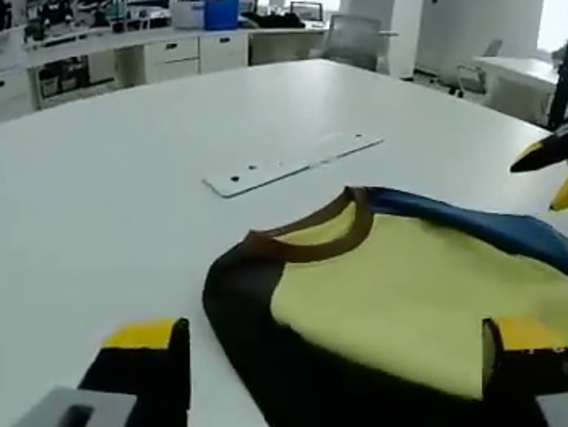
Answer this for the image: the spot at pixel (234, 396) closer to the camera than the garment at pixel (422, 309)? Yes.
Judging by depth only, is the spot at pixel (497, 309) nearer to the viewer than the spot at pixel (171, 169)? Yes.
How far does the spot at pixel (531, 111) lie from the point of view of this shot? About 71.0 in.
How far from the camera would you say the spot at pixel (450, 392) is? About 6.0 in.
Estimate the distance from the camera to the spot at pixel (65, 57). About 61.8 in.
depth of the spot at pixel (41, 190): About 15.0 in.
